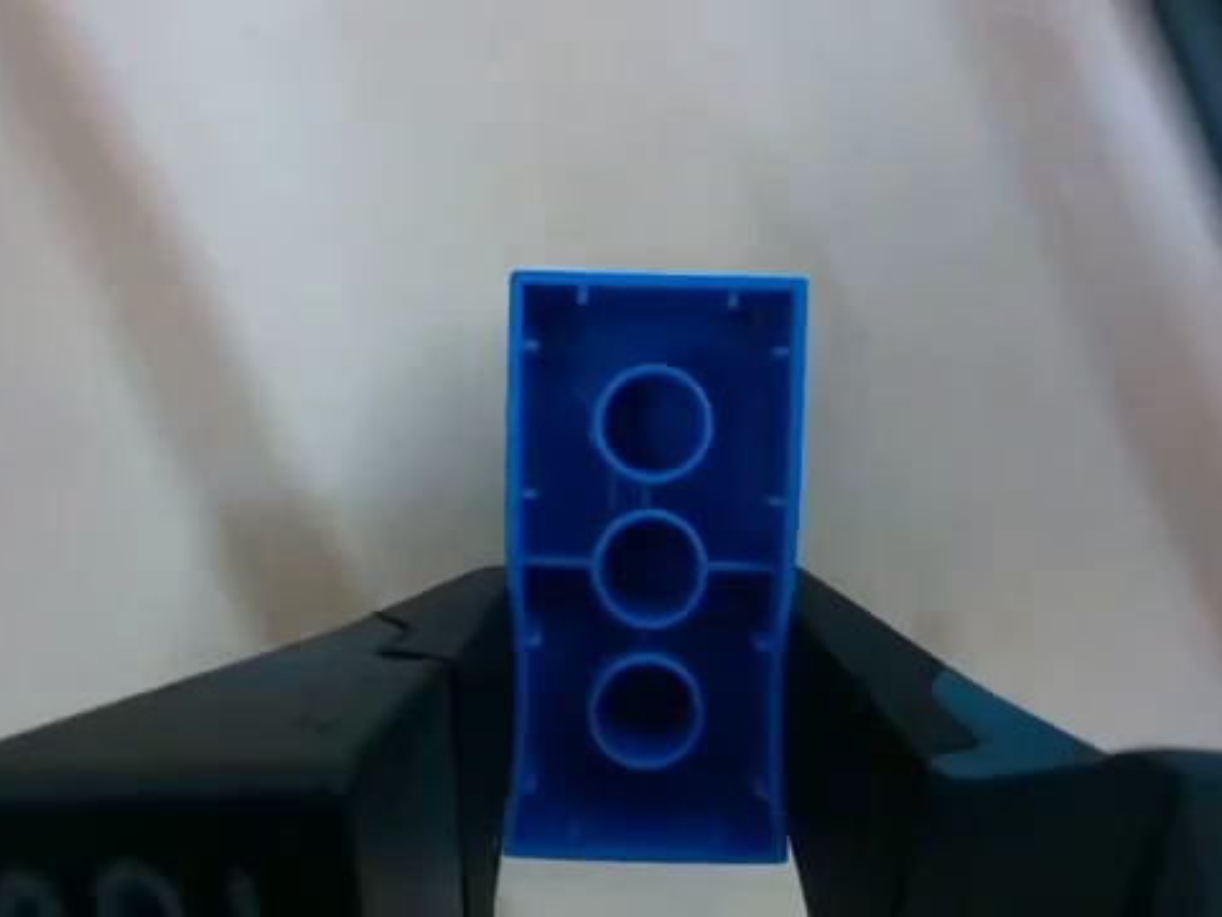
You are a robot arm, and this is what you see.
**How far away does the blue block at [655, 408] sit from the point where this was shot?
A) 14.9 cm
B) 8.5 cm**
B

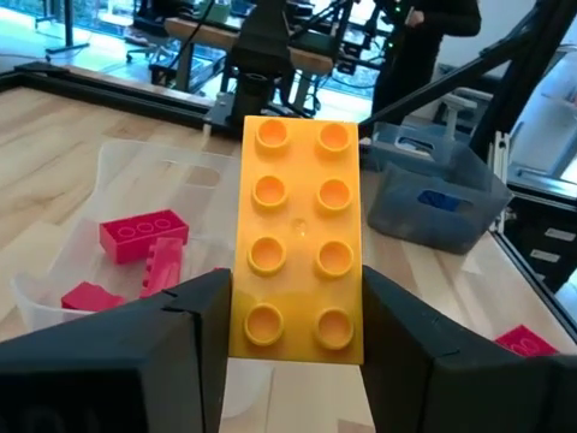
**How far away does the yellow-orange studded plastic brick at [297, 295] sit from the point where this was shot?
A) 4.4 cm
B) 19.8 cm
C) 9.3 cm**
C

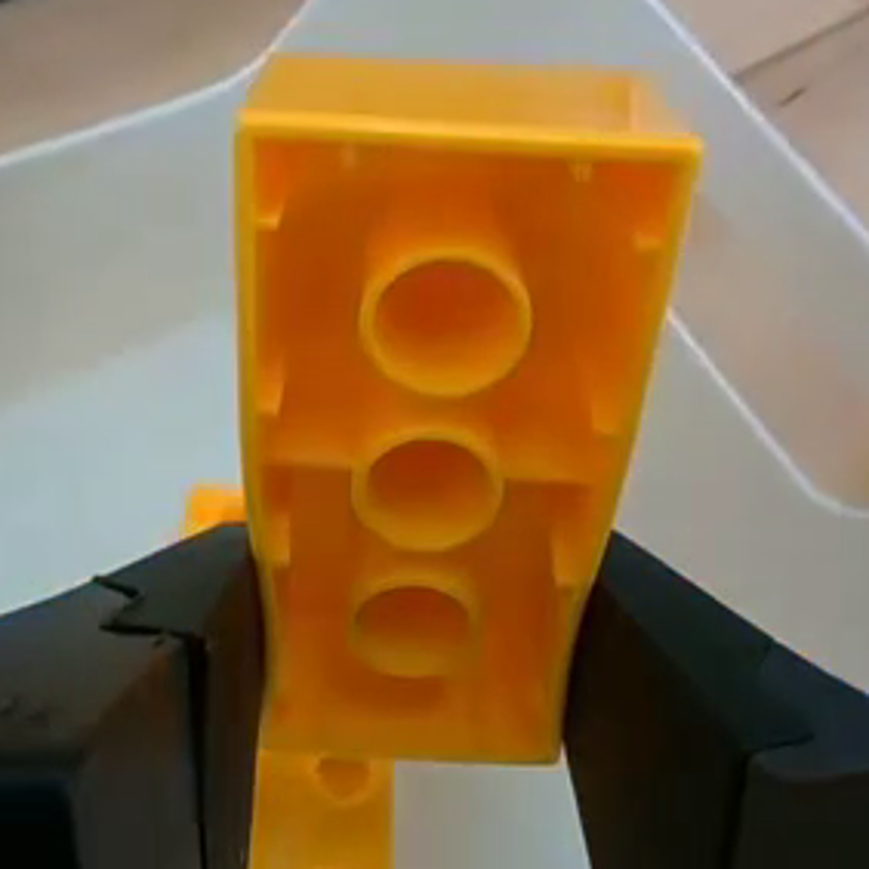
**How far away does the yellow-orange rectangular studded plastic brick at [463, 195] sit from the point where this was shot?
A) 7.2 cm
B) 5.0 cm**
A

